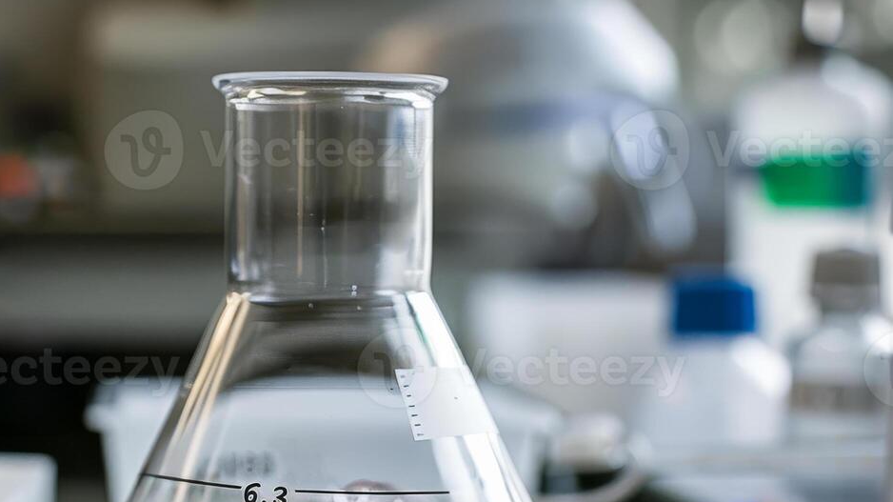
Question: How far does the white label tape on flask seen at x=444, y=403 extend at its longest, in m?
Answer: Approximately 0.028 m.

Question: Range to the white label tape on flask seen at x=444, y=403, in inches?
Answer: The camera is 18.6 in from the white label tape on flask seen at x=444, y=403.

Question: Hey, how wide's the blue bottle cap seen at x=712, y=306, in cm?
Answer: Somewhere near 3.0 cm.

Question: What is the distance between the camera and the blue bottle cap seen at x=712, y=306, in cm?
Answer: The depth is 69.8 cm.

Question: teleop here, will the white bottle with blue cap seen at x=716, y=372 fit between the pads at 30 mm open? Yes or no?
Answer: no

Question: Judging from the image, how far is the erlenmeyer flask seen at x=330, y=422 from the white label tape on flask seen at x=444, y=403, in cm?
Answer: That's roughly 4.3 cm.

